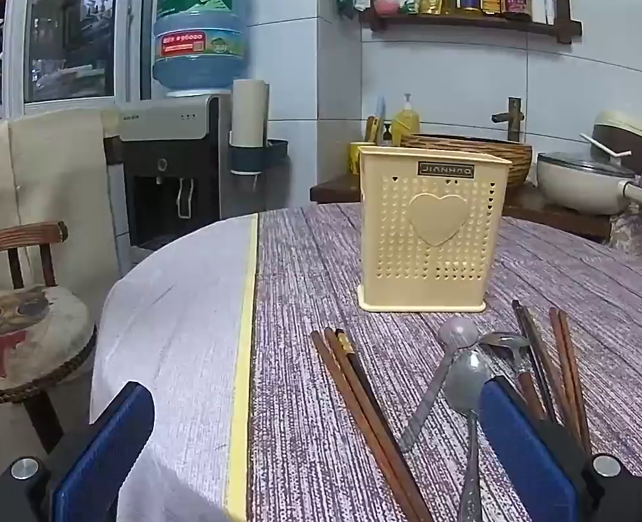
[request] What's the range from the camera to the point at [391, 86]?
[reply] The point at [391, 86] sits about 4.4 ft away.
[request] The point at [445, 57] or the point at [66, 481], which one's closer?
[reply] The point at [66, 481] sits closer.
[request] If you measured from the camera, would the point at [509, 23] or the point at [421, 65] be closer?
[reply] The point at [509, 23] is in front.
